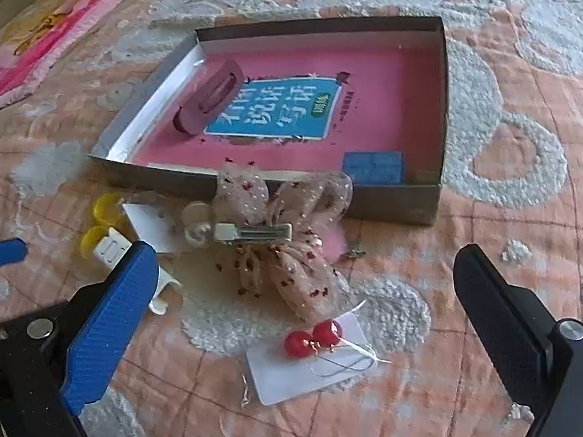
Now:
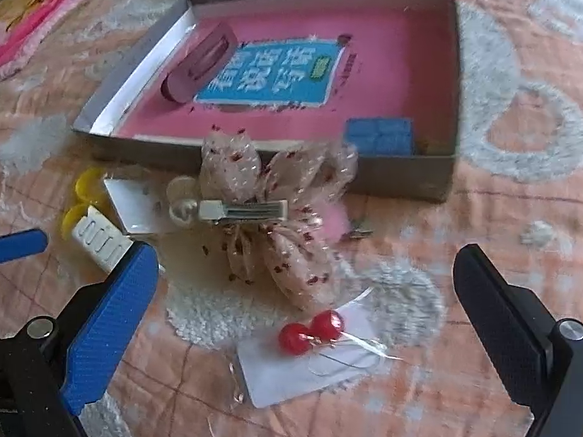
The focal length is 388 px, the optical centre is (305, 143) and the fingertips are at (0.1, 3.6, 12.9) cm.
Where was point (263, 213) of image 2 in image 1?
[271, 235]
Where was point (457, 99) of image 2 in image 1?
[444, 132]
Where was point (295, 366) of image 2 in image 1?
[299, 368]
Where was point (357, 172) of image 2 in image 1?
[353, 200]
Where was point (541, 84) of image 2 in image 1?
[522, 117]
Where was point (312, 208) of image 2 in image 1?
[313, 230]
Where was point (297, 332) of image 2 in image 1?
[300, 338]
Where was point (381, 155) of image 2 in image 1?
[374, 185]
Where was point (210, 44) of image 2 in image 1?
[219, 80]
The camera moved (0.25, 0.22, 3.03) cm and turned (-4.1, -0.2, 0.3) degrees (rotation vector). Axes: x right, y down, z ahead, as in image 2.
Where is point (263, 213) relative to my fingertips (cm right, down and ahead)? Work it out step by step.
Same point in image 1: (271, 235)
Lens distortion: small
Corrected for the turn = (271, 235) rotated by (4.1, 0.2, -0.3) degrees = (273, 206)
Shift in x = 273 - 263 = 10 px
Pixels from centre = 273 - 305 = -32 px
Depth = (focal length * move right - pixels from centre * move ahead) / shift = (388 * 0.25 - (-32) * 3.03) / 10 = (97 - (-96.96)) / 10 = 193.96 / 10 = 19.4 cm
Right of the camera = (x - centre x) * depth / focal length = (263 - 305) * 19.4 / 388 = -2.1 cm
Down from the camera = (y - centre y) * depth / focal length = (213 - 143) * 19.4 / 388 = 3.5 cm
From the fingertips = (right, down, depth) - fingertips = (-2.1, 3.5, 19.4) - (0.1, 3.6, 12.9) = (-2.2, -0.1, 6.5) cm
Between the fingers? no
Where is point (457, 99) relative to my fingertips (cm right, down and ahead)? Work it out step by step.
Same point in image 1: (444, 132)
Lens distortion: too large to triangulate
Estimated depth ~ 22.4 cm
Right of the camera ~ 9.3 cm
Down from the camera ~ -2.7 cm
From the fingertips = (right, down, depth) - fingertips = (9.3, -2.7, 22.4) - (0.1, 3.6, 12.9) = (9.2, -6.3, 9.5) cm
Between the fingers? no
